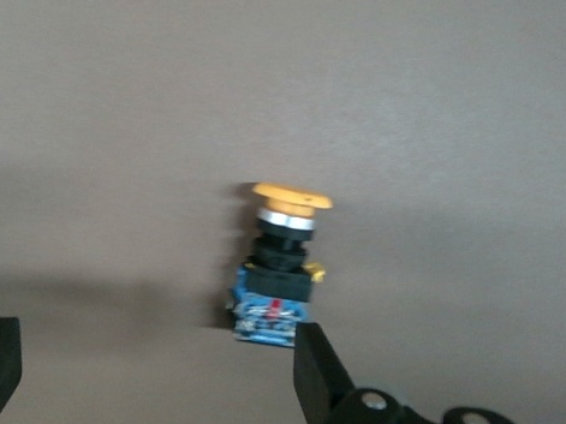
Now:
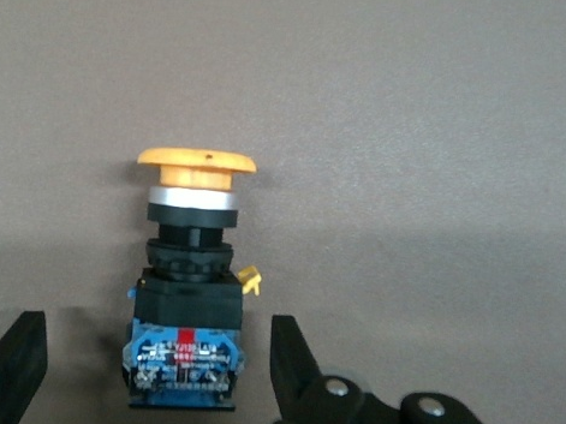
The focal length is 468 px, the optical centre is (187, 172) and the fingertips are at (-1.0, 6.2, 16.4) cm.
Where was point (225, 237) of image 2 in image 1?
[304, 244]
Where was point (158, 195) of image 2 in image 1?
[265, 214]
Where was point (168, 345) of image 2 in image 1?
[265, 307]
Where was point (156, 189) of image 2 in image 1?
[264, 210]
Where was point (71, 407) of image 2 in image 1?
[188, 339]
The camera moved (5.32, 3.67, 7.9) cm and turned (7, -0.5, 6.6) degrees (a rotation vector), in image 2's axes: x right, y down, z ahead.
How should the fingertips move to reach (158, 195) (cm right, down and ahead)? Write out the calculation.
Match in image 1: (265, 214)
Lens distortion: small
Corrected for the turn = (265, 214) rotated by (-7, 0.5, -6.6) degrees = (278, 263)
Shift in x = 278 − 158 = 120 px
Pixels from centre = 278 − 187 = 91 px
Depth = (focal length × move right − pixels from centre × move ahead) ÷ shift = (468 × 5.32 − 91 × 7.9) ÷ 120 = (2489.76 − 718.9) ÷ 120 = 1770.86 ÷ 120 = 14.8 cm
Right of the camera = (x − centre x) × depth ÷ focal length = (158 − 187) × 14.8 ÷ 468 = -0.9 cm
Down from the camera = (y − centre y) × depth ÷ focal length = (195 − 172) × 14.8 ÷ 468 = 0.7 cm
From the fingertips = (right, down, depth) − fingertips = (-0.9, 0.7, 14.8) − (-1.0, 6.2, 16.4) = (0.1, -5.5, -1.6) cm
Between the fingers? no
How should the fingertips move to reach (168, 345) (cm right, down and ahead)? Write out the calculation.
Match in image 1: (265, 307)
Lens distortion: small
Corrected for the turn = (265, 307) rotated by (-7, 0.5, -6.6) degrees = (292, 361)
Shift in x = 292 − 168 = 124 px
Pixels from centre = 292 − 187 = 105 px
Depth = (focal length × move right − pixels from centre × move ahead) ÷ shift = (468 × 5.32 − 105 × 7.9) ÷ 124 = (2489.76 − 829.5) ÷ 124 = 1660.26 ÷ 124 = 13.4 cm
Right of the camera = (x − centre x) × depth ÷ focal length = (168 − 187) × 13.4 ÷ 468 = -0.5 cm
Down from the camera = (y − centre y) × depth ÷ focal length = (345 − 172) × 13.4 ÷ 468 = 5.0 cm
From the fingertips = (right, down, depth) − fingertips = (-0.5, 5.0, 13.4) − (-1.0, 6.2, 16.4) = (0.5, -1.2, -3.0) cm
Between the fingers? maybe
